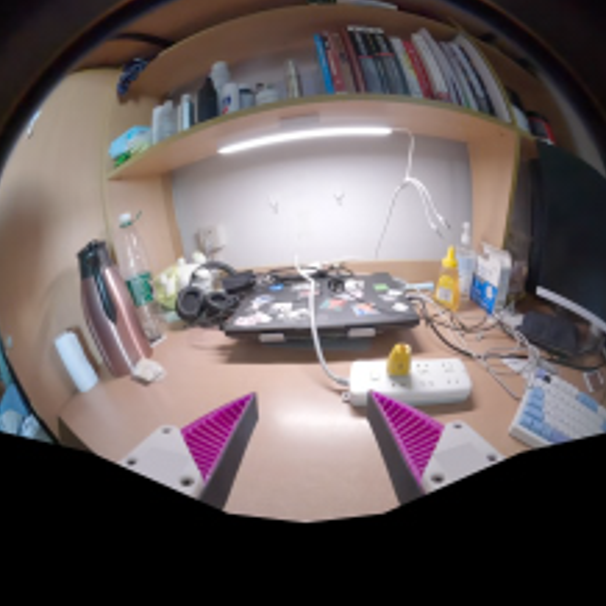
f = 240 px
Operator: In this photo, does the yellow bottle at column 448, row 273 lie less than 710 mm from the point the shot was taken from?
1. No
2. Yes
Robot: 2
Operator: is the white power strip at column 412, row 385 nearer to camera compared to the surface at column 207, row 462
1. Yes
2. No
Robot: 2
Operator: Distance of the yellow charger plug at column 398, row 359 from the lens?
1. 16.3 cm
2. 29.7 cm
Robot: 2
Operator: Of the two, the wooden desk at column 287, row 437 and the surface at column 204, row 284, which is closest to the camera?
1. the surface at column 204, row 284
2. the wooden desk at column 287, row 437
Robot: 2
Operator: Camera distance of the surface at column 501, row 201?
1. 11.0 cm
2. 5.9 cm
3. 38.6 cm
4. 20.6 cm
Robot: 3
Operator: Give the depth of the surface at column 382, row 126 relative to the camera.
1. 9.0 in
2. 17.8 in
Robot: 2
